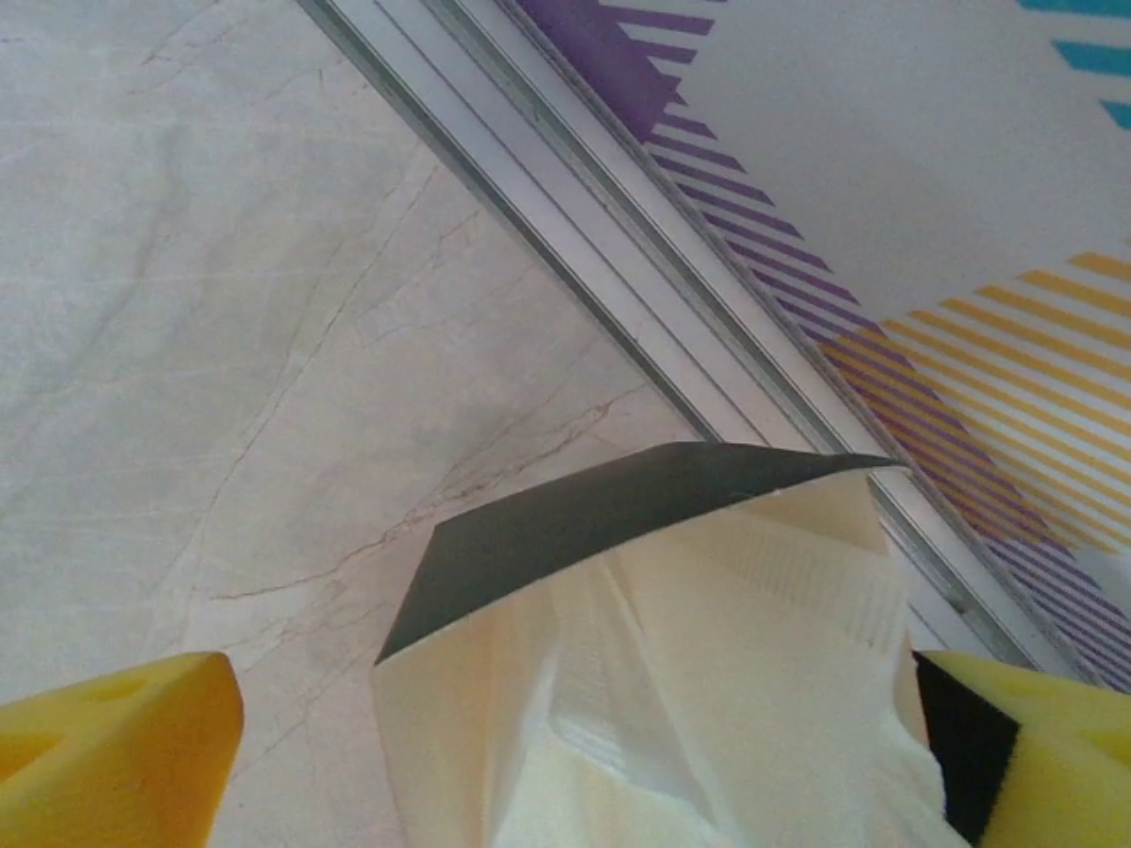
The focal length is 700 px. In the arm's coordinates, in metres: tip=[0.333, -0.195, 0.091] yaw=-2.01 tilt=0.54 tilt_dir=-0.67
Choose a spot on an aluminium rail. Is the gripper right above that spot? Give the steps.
Aluminium rail: at (584, 230)
Spot straight below the gripper: (521, 589)
Offset right in the picture ~ 0.017 m
Offset up in the picture ~ 0.092 m
Picture right, in the arm's axes = (cos(yaw), sin(yaw)) = (cos(-2.01), sin(-2.01)) = (-0.425, -0.905)
Picture up, in the arm's axes = (-sin(yaw), cos(yaw)) = (0.905, -0.425)
Move = offset right * picture right + offset up * picture up = 0.017 * (-0.425, -0.905) + 0.092 * (0.905, -0.425) = (0.076, -0.054) m
New position = tip + move = (0.333, -0.195) + (0.076, -0.054) = (0.409, -0.249) m
Length of the move = sqrt(0.076**2 + (-0.054)**2) = 0.093 m
Lined up (within 0.02 m)? 0.093 >= 0.02, so no
